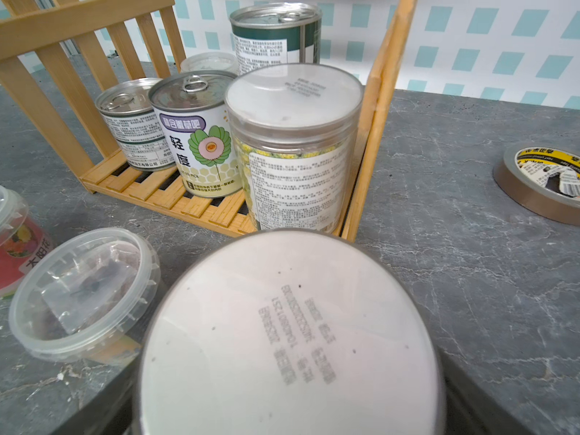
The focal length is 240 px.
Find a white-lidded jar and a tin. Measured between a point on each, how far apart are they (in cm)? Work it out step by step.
White-lidded jar: at (293, 104), depth ≈ 14.3 cm
Tin: at (124, 106), depth ≈ 24.0 cm
Offset across the image ≈ 16.9 cm
Depth offset = 24.0 - 14.3 = 9.7 cm
Straight-line distance = √(offset across the image² + depth offset²) = √(16.9² + 9.7²) = 19.5 cm
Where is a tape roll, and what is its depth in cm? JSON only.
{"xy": [571, 210], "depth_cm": 22.5}
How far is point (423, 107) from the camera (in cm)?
38.6
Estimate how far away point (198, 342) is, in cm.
6.8
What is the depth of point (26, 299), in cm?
13.1
